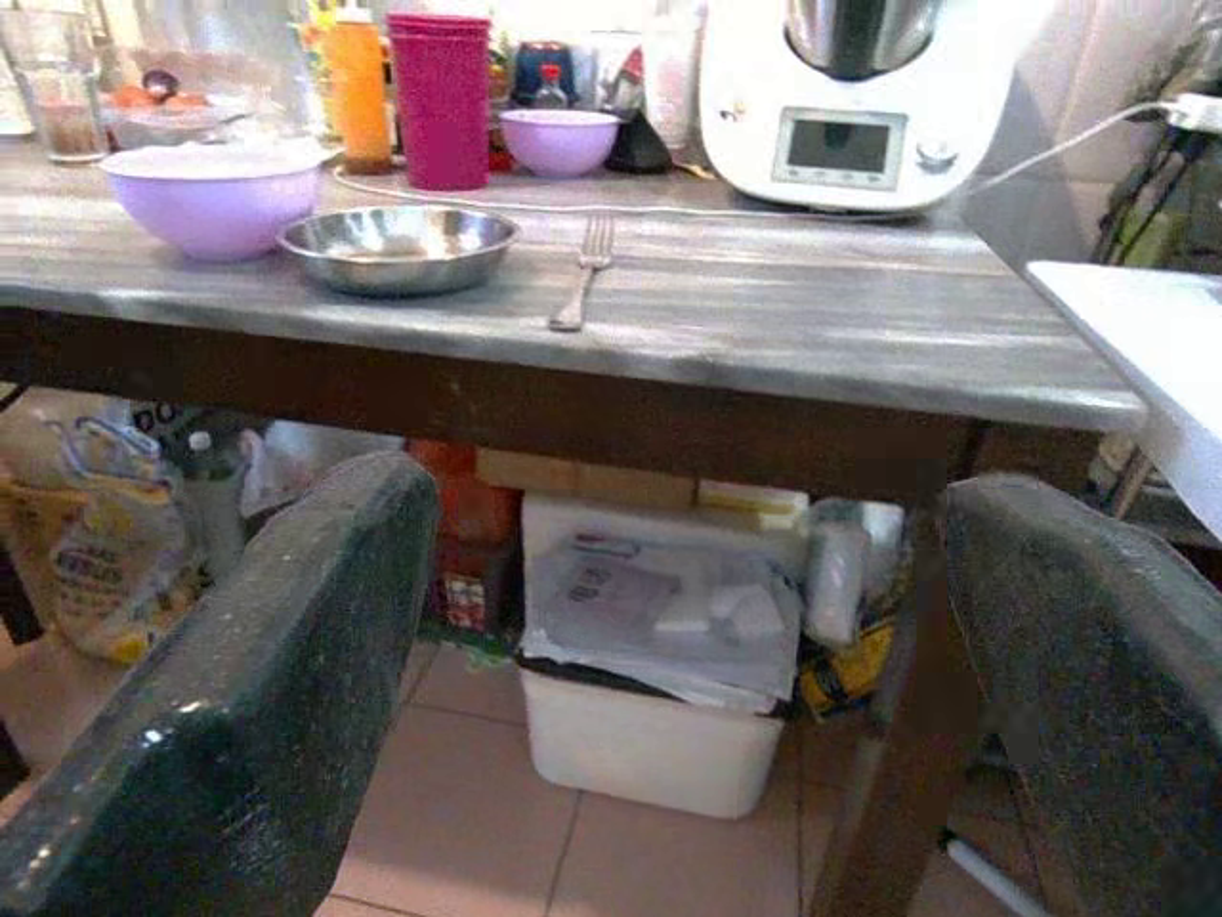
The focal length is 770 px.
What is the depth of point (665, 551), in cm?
101.6
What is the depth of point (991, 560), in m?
0.091
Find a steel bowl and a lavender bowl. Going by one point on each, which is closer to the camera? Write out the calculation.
Steel bowl: at (413, 266), depth: about 45.7 cm
Lavender bowl: at (554, 142), depth: about 85.5 cm
Comparison: 45.7 < 85.5
Closer: steel bowl
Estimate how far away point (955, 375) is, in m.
0.419
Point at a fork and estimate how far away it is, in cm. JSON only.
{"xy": [600, 230], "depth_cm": 67.0}
